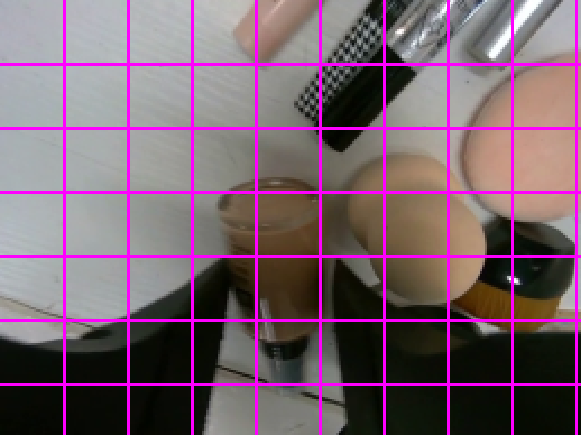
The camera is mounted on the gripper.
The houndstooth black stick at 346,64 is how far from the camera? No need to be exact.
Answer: roughly 12 centimetres
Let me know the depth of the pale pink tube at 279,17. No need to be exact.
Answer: roughly 11 centimetres
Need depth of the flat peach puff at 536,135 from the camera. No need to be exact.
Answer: roughly 12 centimetres
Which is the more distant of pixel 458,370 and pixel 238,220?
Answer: pixel 238,220
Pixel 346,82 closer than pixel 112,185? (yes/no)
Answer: yes
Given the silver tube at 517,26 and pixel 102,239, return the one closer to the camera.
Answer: the silver tube at 517,26
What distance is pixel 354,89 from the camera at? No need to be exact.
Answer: roughly 12 centimetres
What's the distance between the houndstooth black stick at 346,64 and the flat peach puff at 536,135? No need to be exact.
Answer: roughly 7 centimetres
